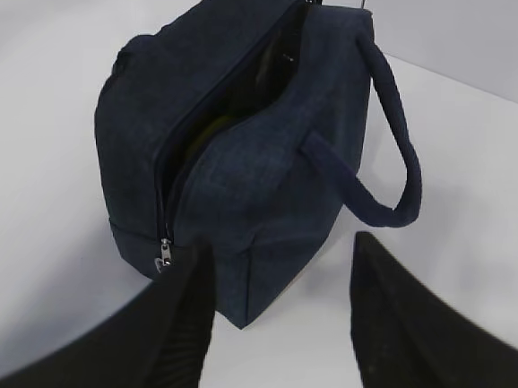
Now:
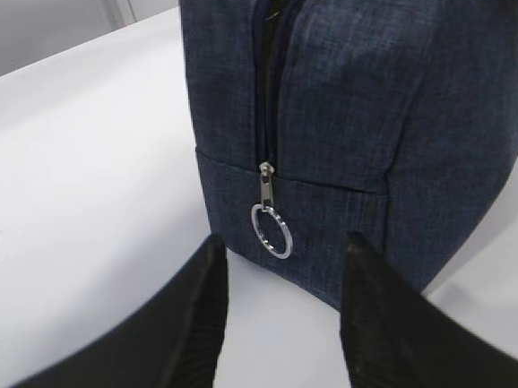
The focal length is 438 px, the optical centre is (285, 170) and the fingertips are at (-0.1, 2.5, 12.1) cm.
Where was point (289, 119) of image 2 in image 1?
[182, 225]
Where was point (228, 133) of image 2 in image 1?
[137, 219]
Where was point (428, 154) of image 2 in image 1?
[273, 240]
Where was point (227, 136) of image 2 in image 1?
[135, 220]
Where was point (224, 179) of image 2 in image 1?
[133, 242]
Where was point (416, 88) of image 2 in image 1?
[264, 219]
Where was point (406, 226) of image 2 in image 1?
[262, 271]
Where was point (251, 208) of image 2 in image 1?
[154, 259]
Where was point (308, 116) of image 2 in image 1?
[197, 224]
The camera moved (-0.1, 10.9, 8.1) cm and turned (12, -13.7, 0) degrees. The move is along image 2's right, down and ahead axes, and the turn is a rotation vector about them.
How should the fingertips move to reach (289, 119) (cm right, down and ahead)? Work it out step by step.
In image 1: (182, 225)
Lens distortion: small
With the camera's turn undone = (182, 225) rotated by (-12, 13.7, 0) degrees = (287, 320)
Parallax in y = 320 - 119 = 201 px
Pixels from centre = 320 - 170 = 150 px
Depth = (focal length * move down - pixels from centre * move ahead) / parallax = (438 * 10.9 - 150 * 8.1) / 201 = (4774.2 - 1215) / 201 = 3559.2 / 201 = 17.7 cm
Right of the camera = (x - centre x) * depth / focal length = (289 - 285) * 17.7 / 438 = 0.2 cm
Down from the camera = (y - centre y) * depth / focal length = (119 - 170) * 17.7 / 438 = -2.1 cm
From the fingertips = (right, down, depth) - fingertips = (0.2, -2.1, 17.7) - (-0.1, 2.5, 12.1) = (0.3, -4.6, 5.6) cm
Between the fingers? no
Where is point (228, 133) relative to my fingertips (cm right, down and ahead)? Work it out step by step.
In image 1: (137, 219)
Lens distortion: small
With the camera's turn undone = (137, 219) rotated by (-12, 13.7, 0) degrees = (243, 311)
Parallax in y = 311 - 133 = 178 px
Pixels from centre = 311 - 170 = 141 px
Depth = (focal length * move down - pixels from centre * move ahead) / parallax = (438 * 10.9 - 141 * 8.1) / 178 = (4774.2 - 1142.1) / 178 = 3632.1 / 178 = 20.4 cm
Right of the camera = (x - centre x) * depth / focal length = (228 - 285) * 20.4 / 438 = -2.7 cm
Down from the camera = (y - centre y) * depth / focal length = (133 - 170) * 20.4 / 438 = -1.7 cm
From the fingertips = (right, down, depth) - fingertips = (-2.7, -1.7, 20.4) - (-0.1, 2.5, 12.1) = (-2.6, -4.2, 8.3) cm
Between the fingers? no
